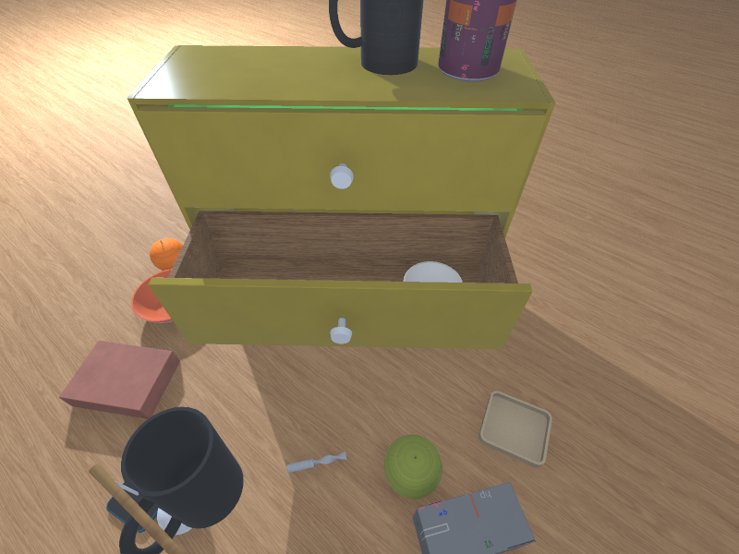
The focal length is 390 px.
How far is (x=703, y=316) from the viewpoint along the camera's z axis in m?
0.773

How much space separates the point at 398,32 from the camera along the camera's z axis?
43.2cm

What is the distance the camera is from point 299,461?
0.597 metres

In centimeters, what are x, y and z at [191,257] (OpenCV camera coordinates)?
(-24.8, -2.8, 54.0)

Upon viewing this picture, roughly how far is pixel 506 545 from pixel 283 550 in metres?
0.292

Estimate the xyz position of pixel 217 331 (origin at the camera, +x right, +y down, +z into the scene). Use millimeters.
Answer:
(-208, 75, 530)

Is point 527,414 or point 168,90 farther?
point 527,414

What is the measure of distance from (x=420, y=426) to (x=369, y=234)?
323 mm

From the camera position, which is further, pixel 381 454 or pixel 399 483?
pixel 381 454

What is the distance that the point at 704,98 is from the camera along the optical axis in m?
1.378

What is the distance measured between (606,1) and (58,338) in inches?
111.94

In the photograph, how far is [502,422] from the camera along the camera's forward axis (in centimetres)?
63.3

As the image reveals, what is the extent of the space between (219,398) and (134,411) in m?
0.126

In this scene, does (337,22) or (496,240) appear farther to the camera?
(496,240)

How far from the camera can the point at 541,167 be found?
110.2 cm

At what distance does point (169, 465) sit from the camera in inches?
14.08

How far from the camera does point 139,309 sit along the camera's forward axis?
2.456ft
